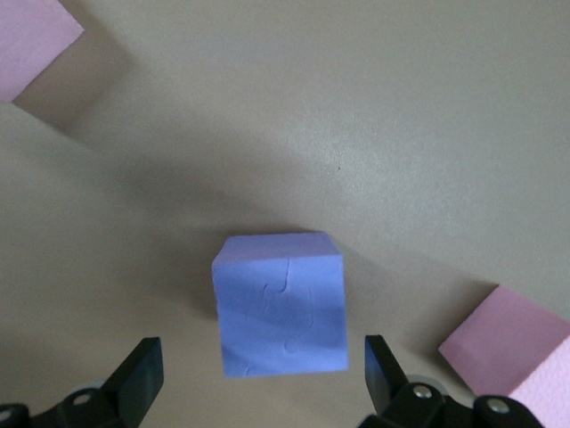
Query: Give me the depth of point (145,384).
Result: 5 inches
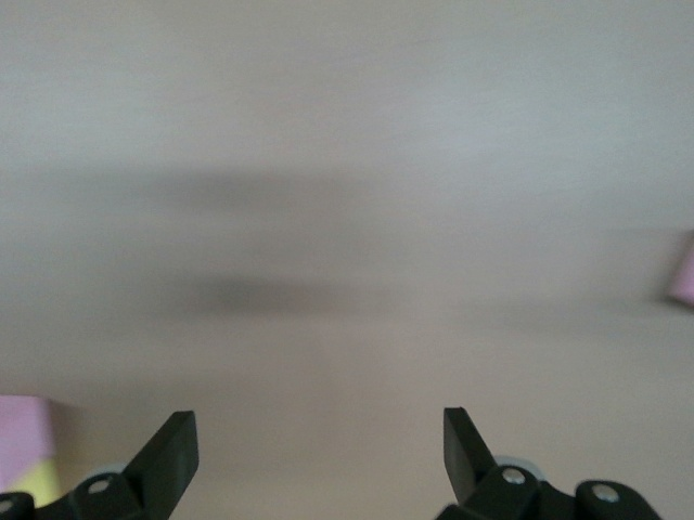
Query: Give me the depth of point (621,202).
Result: 13 inches
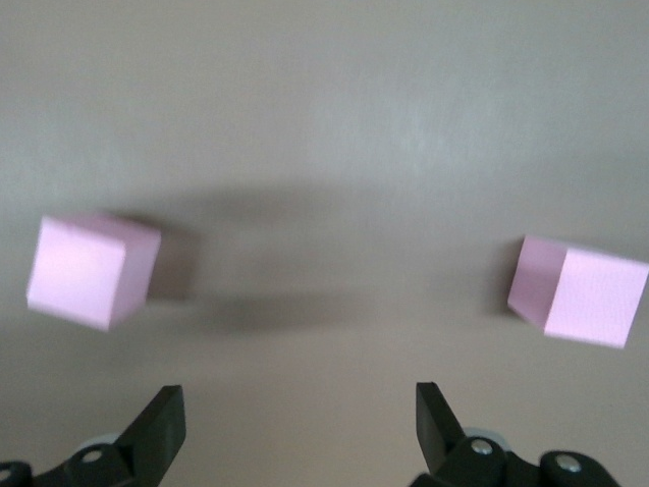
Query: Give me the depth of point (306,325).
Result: 13 inches
